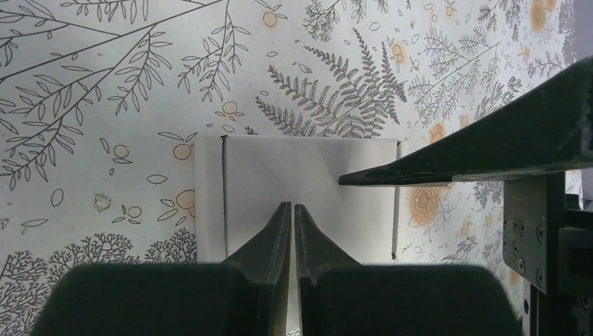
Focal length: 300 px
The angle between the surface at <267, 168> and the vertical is 81 deg.
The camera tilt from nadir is 32 deg.
